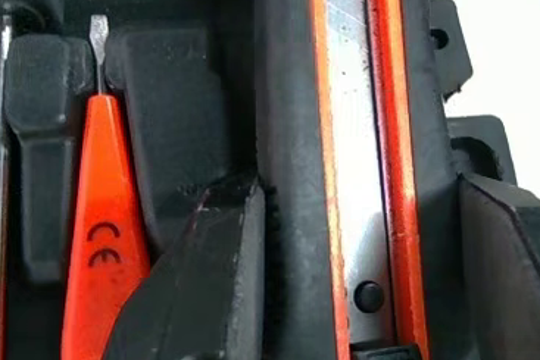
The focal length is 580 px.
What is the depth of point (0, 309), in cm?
10.3
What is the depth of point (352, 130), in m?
0.112
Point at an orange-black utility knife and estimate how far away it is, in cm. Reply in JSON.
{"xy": [345, 102], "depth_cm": 11.4}
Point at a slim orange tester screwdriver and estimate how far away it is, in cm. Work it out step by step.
Pixel: (97, 206)
Endpoints: (72, 237), (146, 244)
Span in pixels = √((146 − 72)² + (244 − 237)²) = 74 px
True span ≈ 1.4 cm
Distance from the camera = focal length × true span ÷ span in pixels = 580 × 1.4 ÷ 74 = 11.0 cm
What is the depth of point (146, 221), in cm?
10.6
